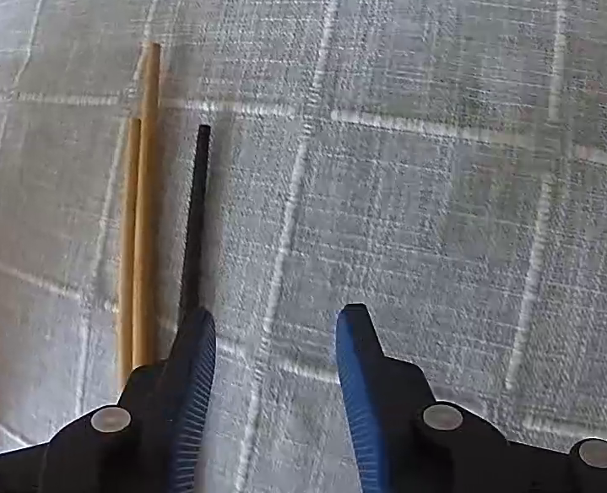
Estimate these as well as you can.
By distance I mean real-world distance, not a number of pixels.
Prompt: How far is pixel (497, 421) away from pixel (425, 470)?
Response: About 6.2 cm

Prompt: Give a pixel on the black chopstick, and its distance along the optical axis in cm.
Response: (194, 219), 15.8 cm

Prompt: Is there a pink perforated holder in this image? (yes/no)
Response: No

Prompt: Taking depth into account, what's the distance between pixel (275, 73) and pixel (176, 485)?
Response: About 12.0 cm

